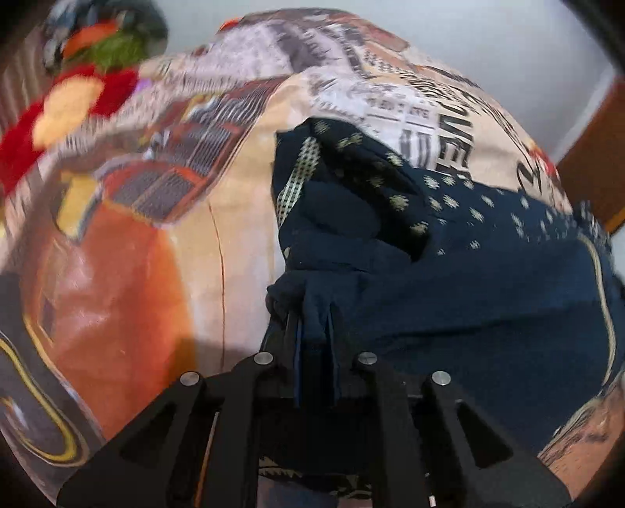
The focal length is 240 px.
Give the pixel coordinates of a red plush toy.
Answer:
(58, 105)

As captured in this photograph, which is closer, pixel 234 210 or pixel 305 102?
pixel 234 210

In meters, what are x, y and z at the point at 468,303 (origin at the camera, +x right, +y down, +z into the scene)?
(0.084, 0.029, 0.109)

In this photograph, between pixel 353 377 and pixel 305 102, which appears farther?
pixel 305 102

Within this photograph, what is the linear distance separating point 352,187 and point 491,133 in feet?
0.670

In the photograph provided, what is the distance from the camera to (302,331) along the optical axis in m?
0.101

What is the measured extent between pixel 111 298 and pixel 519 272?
0.235 meters

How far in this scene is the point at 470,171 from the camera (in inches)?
7.87

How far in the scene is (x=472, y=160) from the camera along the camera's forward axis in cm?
20.0

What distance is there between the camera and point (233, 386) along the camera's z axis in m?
0.061

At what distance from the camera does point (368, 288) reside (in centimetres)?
11.9

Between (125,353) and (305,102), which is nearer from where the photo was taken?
(125,353)

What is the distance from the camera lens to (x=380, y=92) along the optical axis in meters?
0.195

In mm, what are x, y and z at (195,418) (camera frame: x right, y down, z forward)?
(-33, 47, 49)

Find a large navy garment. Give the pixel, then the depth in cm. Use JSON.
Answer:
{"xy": [468, 281], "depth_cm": 11.4}

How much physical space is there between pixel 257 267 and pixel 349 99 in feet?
0.596

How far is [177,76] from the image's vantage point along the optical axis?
209 millimetres

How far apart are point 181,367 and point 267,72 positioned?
0.363 meters

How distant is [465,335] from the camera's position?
0.348ft
